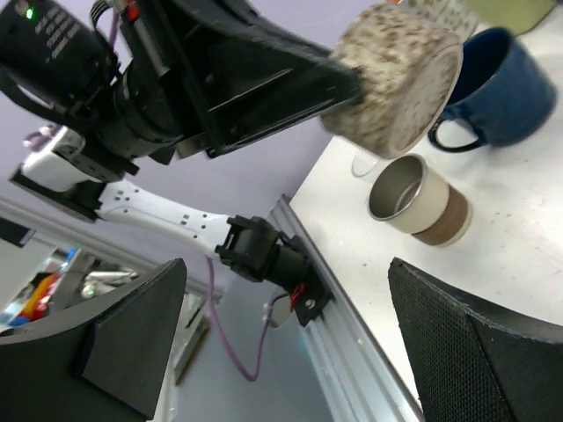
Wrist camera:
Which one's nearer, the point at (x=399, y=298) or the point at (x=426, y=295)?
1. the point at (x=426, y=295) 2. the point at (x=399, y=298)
1
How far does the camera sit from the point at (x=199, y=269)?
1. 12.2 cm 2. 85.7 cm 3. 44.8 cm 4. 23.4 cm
2
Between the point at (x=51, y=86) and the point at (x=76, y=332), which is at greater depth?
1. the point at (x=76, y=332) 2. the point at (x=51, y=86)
2
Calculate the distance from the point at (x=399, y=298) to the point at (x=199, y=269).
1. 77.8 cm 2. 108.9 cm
1
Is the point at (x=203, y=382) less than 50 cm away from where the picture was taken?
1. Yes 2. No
2
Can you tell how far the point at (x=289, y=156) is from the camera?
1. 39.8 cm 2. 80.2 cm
2
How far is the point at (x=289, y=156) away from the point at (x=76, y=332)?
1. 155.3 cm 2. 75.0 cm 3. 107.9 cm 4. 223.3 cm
2
